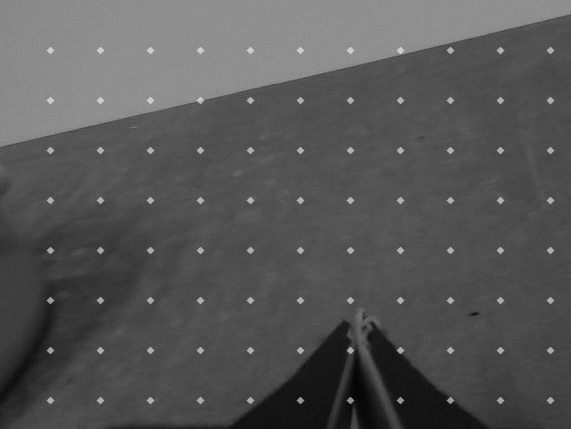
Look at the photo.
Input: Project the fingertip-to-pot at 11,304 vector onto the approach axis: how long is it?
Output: around 157 mm
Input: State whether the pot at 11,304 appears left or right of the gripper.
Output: left
